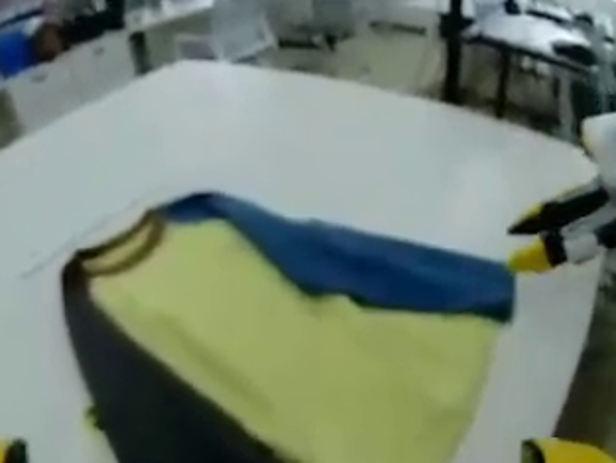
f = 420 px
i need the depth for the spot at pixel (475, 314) 370 mm
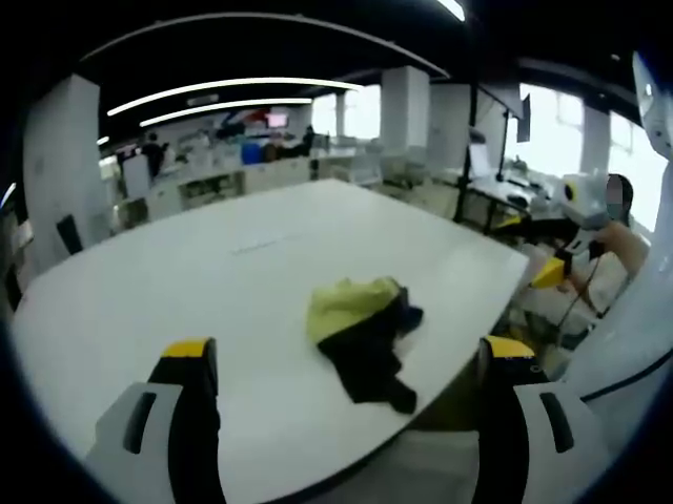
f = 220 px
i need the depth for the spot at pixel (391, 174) 3637 mm
